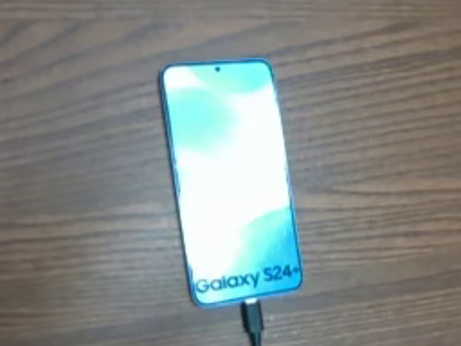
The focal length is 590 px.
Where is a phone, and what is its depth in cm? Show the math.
Pixel: (222, 101)
Edge pixels: (215, 62), (248, 298)
Size in the image = sqrt((248 - 215)**2 + (298 - 62)**2) = 238 px
Actual size ~ 15.6 cm
Distance from the camera = focal length * actual size / size in the image = 590 * 15.6 / 238 = 38.7 cm
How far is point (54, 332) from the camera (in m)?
0.355
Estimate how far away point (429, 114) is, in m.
0.445
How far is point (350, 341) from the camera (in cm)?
41.6
